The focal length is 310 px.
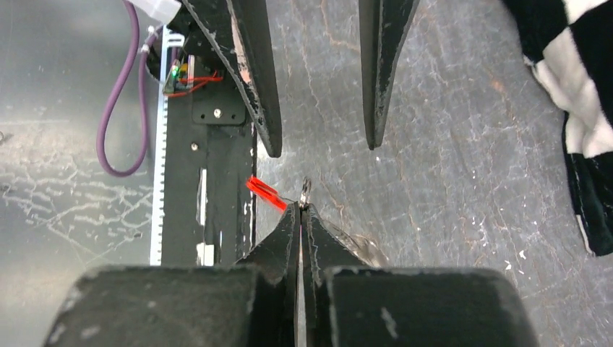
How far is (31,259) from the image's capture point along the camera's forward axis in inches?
15.17

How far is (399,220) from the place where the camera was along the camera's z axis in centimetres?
40.8

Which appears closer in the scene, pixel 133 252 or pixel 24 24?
pixel 133 252

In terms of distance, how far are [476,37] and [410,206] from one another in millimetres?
258

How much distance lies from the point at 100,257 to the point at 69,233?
0.050m

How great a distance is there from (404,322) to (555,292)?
1.669 ft

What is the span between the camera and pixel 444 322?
0.100 ft

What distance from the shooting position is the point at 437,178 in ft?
1.362

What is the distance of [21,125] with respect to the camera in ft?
1.320

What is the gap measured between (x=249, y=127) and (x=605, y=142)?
1.398 feet

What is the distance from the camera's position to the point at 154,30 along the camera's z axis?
0.417 meters

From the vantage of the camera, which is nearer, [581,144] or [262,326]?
[262,326]

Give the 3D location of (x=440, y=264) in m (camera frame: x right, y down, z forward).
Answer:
(0.176, 0.116, 0.403)

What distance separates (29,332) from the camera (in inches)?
14.82

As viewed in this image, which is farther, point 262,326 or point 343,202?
point 343,202

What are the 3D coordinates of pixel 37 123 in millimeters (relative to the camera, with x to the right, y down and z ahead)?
(-348, -66, 403)

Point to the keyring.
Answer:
(306,194)

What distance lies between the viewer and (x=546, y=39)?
1.256 feet
